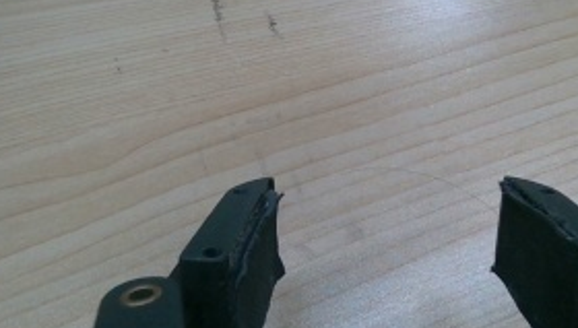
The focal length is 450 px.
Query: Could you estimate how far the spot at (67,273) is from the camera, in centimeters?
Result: 13.9 centimeters
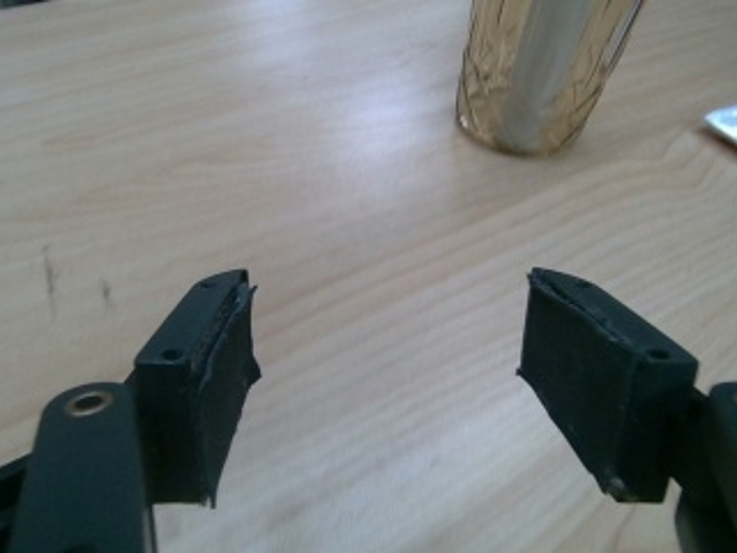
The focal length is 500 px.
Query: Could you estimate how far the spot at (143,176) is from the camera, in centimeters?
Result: 24.7 centimeters
